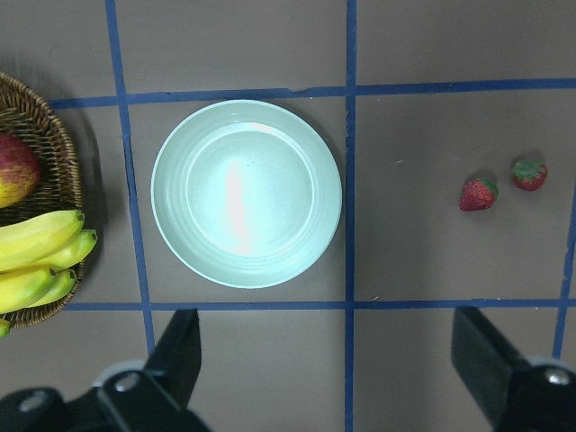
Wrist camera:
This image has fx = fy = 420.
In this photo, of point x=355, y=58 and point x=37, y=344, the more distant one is point x=37, y=344.
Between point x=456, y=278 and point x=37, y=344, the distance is 50.8 cm.
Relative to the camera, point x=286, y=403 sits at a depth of 52.0 cm.
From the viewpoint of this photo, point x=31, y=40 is 43.0 cm away.
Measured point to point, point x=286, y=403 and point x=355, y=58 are 40.8 cm apart.
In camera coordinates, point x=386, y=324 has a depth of 48.7 cm.
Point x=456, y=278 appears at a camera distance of 47.0 cm.
